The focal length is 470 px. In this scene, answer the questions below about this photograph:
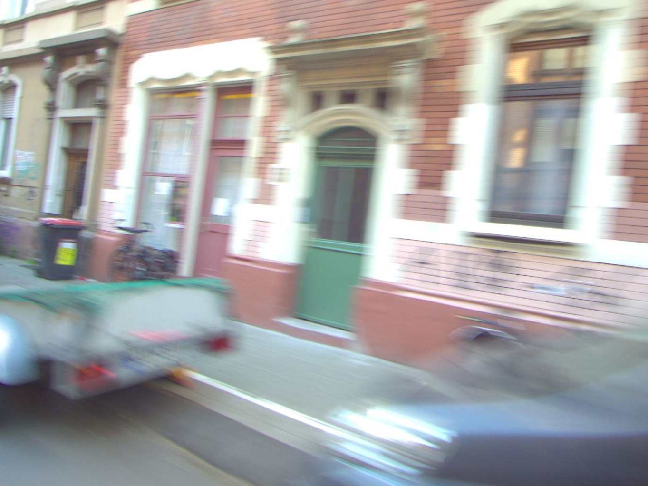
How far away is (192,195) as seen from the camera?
7975 mm

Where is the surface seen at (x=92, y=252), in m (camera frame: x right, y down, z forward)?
(-4.50, 0.17, 9.26)

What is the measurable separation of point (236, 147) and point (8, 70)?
7.82 meters

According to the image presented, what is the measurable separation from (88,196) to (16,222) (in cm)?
273

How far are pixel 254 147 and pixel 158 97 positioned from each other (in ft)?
9.91

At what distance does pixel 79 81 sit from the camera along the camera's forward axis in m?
10.5

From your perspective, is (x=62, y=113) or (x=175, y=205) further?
(x=62, y=113)

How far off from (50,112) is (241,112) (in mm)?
5322

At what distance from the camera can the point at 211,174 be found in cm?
815

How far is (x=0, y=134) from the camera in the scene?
12.5 metres

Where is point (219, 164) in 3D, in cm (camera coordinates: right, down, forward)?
(-191, -131, 834)

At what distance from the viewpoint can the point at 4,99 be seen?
12379mm

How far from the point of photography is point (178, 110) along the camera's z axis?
356 inches

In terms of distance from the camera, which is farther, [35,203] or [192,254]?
[35,203]

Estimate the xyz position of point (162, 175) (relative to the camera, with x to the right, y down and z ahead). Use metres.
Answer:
(-3.03, -1.18, 8.77)

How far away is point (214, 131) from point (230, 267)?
2423 mm

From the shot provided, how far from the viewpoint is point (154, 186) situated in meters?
9.22

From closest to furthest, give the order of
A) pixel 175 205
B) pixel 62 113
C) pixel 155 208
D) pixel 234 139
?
pixel 234 139, pixel 175 205, pixel 155 208, pixel 62 113

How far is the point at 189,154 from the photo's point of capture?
8.84 metres

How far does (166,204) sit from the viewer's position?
906cm

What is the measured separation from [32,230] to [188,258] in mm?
4680

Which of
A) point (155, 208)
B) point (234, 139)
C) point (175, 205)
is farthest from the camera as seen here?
point (155, 208)

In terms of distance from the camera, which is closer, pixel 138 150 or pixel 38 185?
pixel 138 150
